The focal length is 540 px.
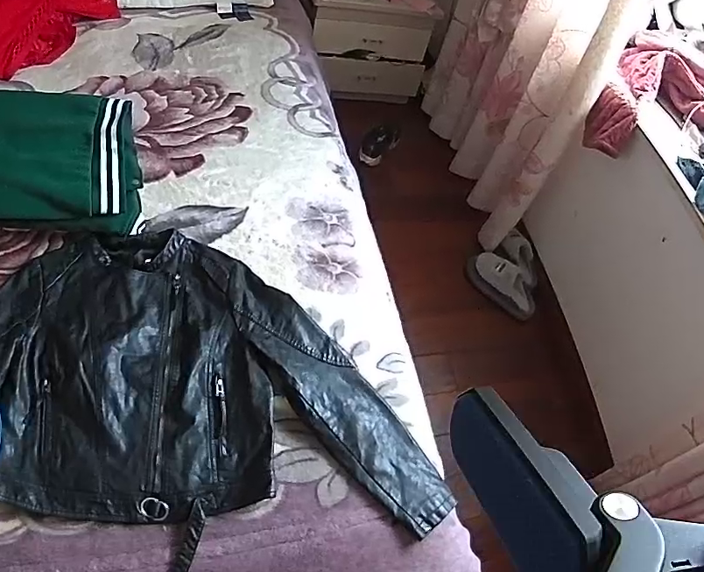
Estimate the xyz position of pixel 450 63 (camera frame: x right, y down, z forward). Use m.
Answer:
(0.276, -0.561, 1.299)

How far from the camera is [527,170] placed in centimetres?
104.0

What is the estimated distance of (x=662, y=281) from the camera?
803 millimetres

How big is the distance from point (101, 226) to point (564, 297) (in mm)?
914

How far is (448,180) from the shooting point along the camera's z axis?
1311mm

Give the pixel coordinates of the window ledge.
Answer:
(697, 227)

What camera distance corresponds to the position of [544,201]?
1131mm

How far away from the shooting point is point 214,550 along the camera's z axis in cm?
43.5

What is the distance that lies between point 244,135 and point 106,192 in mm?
279

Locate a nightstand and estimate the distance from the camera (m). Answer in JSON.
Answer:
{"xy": [369, 25], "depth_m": 1.225}

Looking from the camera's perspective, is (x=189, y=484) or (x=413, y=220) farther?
(x=413, y=220)

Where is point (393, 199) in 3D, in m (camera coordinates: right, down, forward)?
(0.099, -0.197, 1.233)

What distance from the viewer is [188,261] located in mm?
609

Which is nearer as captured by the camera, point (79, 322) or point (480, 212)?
point (79, 322)

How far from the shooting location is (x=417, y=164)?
1.321 m

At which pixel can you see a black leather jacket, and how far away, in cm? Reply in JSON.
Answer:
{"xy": [141, 385], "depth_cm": 50.3}

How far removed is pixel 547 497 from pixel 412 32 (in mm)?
1365

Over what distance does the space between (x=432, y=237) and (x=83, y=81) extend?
2.569 ft

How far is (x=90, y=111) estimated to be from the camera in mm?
589

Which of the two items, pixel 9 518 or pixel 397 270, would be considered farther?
pixel 397 270
